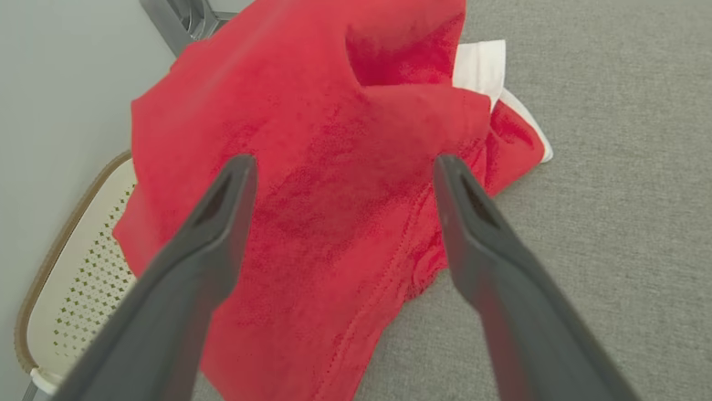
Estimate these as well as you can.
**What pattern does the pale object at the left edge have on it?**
It has rows of small holes all over its pale surface.

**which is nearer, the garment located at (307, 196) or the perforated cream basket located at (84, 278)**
The garment.

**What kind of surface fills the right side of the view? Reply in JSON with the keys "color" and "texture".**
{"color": "gray", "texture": "woven, fabric-like"}

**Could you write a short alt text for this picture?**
Two dark gripper fingers reach toward a crumpled red cloth item with white trim.

